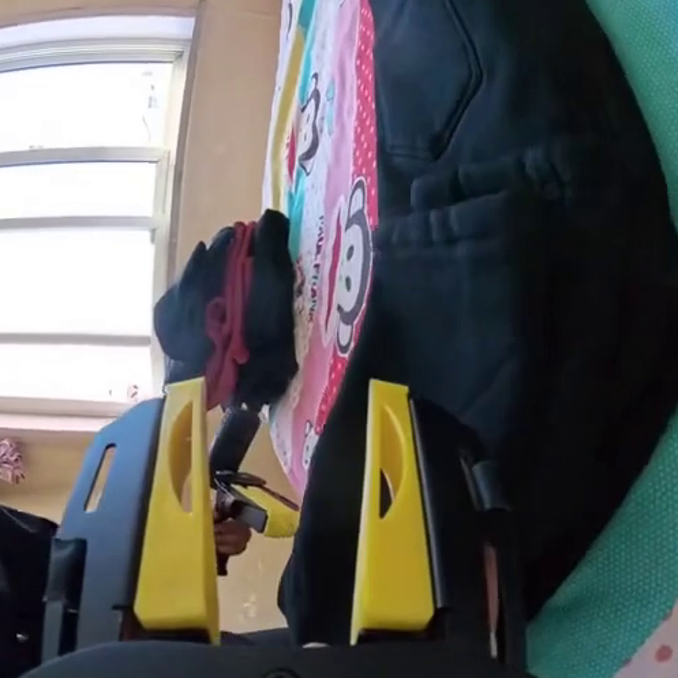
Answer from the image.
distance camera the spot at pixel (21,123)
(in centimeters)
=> It's about 122.2 cm away.
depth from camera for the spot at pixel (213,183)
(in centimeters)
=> Looks like 134.9 cm.
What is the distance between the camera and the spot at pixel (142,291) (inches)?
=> Its depth is about 59.8 in.
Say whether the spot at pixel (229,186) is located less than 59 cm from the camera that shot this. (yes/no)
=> no
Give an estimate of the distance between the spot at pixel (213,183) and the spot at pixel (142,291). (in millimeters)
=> It comes to 564 mm.
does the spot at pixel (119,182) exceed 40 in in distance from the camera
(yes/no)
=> yes
